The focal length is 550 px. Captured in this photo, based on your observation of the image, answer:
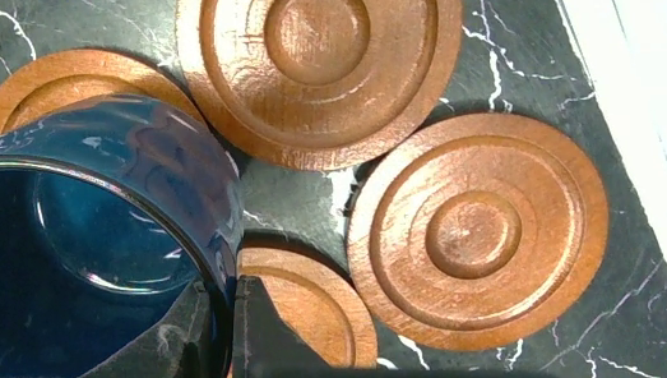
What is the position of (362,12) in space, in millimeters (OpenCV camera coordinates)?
(10, -68, 220)

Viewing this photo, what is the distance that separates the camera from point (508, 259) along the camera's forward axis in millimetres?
253

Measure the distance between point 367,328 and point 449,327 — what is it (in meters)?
0.04

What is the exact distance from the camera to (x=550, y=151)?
0.778 feet

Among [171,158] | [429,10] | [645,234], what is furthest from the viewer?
[645,234]

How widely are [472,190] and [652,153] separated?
0.12 meters

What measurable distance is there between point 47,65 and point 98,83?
2.2 cm

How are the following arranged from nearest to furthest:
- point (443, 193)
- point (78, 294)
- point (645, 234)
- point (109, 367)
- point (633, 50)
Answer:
point (109, 367) → point (78, 294) → point (443, 193) → point (645, 234) → point (633, 50)

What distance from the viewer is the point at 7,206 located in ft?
0.53

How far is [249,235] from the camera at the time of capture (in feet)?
0.82

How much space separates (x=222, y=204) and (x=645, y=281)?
212mm

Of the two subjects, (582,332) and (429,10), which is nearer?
(429,10)

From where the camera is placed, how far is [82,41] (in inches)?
8.68

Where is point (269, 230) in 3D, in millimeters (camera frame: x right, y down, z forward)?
(-30, 19, 250)

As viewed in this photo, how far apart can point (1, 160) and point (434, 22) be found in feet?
0.54

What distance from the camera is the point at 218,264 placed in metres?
0.13

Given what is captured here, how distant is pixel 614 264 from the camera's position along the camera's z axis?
0.873 feet

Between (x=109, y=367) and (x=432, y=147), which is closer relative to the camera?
(x=109, y=367)

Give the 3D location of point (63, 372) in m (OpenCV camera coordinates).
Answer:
(-0.079, 0.054, 0.150)

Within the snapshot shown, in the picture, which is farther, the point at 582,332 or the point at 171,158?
the point at 582,332

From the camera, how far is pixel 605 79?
0.827ft

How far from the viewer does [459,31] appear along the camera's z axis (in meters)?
0.22

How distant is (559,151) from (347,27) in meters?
0.10
